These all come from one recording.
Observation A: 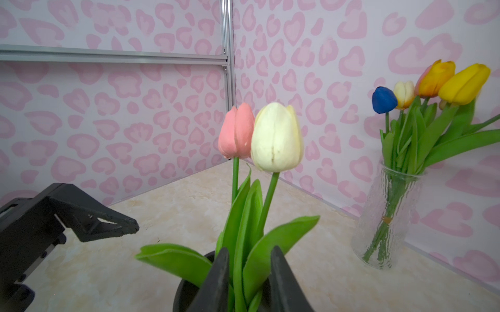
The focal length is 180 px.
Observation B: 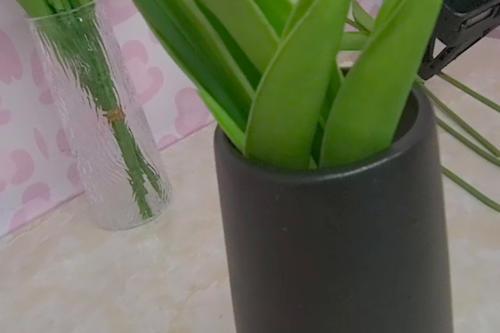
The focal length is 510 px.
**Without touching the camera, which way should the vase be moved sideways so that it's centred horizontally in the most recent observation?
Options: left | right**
right

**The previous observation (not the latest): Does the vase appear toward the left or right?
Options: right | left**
right

